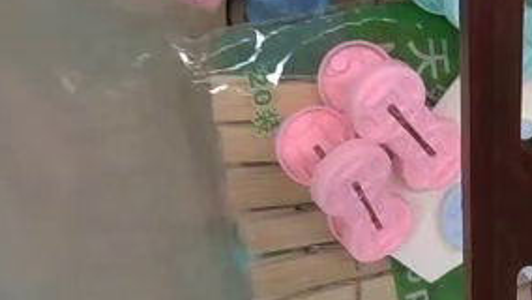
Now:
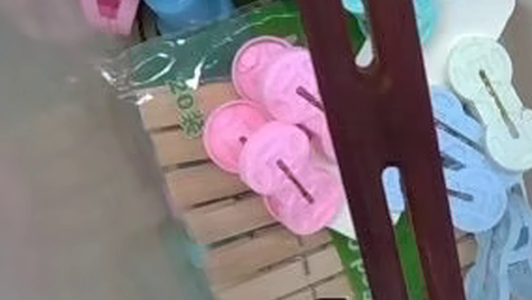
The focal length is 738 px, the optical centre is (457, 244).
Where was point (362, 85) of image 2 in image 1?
moved
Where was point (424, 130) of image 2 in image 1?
moved
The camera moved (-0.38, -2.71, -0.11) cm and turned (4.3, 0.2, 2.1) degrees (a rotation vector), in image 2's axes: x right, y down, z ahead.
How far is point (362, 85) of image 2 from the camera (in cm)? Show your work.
In image 1: it moved, so can't triangulate
Estimated depth ~ 12.4 cm
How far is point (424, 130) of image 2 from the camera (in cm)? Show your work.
In image 1: it moved, so can't triangulate
Estimated depth ~ 13.0 cm
